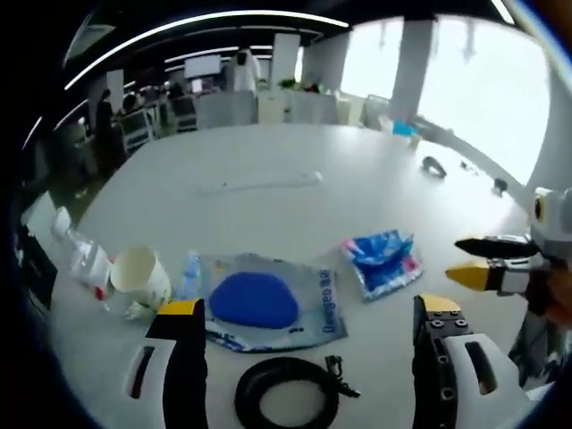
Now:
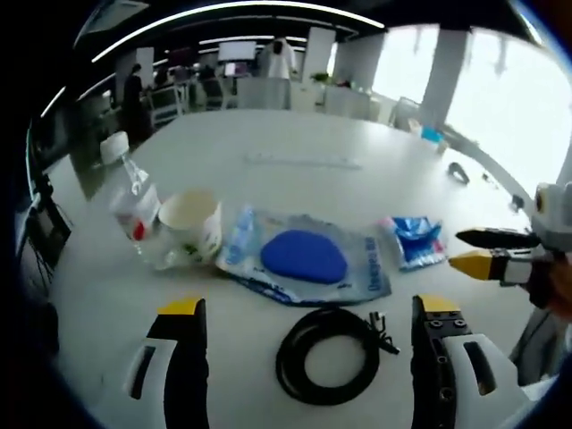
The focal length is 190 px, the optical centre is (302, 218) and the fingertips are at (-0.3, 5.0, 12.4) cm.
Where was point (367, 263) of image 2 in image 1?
[321, 301]
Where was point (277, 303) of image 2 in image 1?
[230, 351]
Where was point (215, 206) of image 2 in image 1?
[153, 265]
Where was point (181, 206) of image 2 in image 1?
[128, 267]
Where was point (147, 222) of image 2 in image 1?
[103, 284]
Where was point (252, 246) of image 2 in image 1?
[201, 294]
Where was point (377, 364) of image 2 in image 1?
[336, 407]
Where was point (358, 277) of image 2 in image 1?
[312, 318]
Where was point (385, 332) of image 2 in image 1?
[342, 377]
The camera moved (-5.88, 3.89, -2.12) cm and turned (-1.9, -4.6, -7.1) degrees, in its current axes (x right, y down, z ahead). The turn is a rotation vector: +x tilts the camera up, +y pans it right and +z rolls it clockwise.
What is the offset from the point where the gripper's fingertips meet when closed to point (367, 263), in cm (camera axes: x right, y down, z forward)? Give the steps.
In image 1: (321, 301)
Lens distortion: too large to triangulate
Depth by eye: about 24.1 cm
Right of the camera: about 8.8 cm
Down from the camera: about 6.0 cm
Offset = (right, down, depth) - fingertips = (8.8, 6.0, 24.1) - (-0.3, 5.0, 12.4) = (9.1, 1.0, 11.7) cm
If I closed now, would that point be between the fingertips? no
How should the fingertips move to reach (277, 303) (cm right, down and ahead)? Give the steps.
In image 1: (230, 351)
Lens distortion: too large to triangulate
Depth by eye: about 20.1 cm
Right of the camera: about -2.9 cm
Down from the camera: about 9.7 cm
Offset = (right, down, depth) - fingertips = (-2.9, 9.7, 20.1) - (-0.3, 5.0, 12.4) = (-2.6, 4.7, 7.7) cm
If I closed now, would that point be between the fingertips? no
